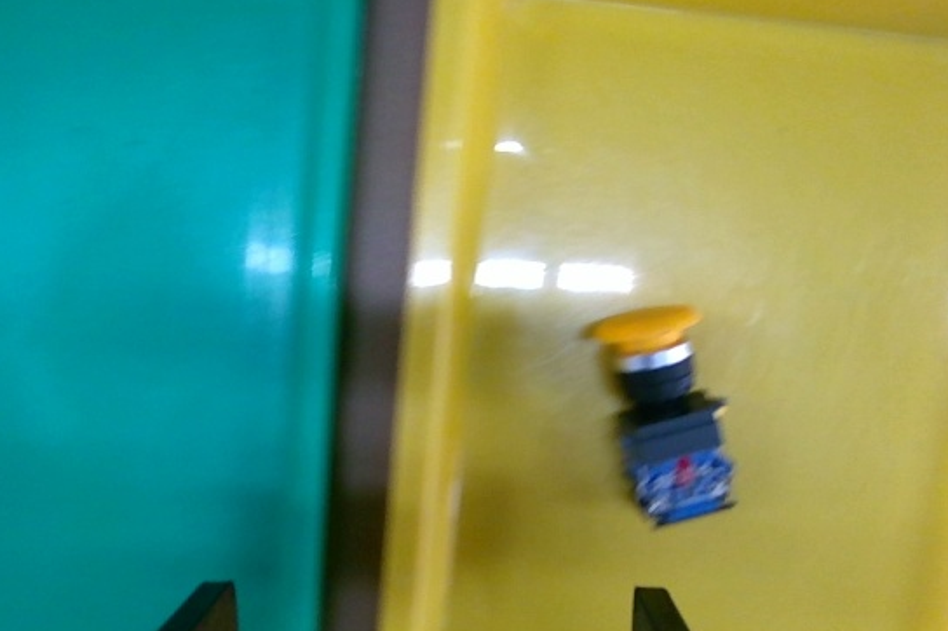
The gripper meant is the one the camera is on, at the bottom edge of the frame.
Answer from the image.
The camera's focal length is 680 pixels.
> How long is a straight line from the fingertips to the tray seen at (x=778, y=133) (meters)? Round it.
0.22
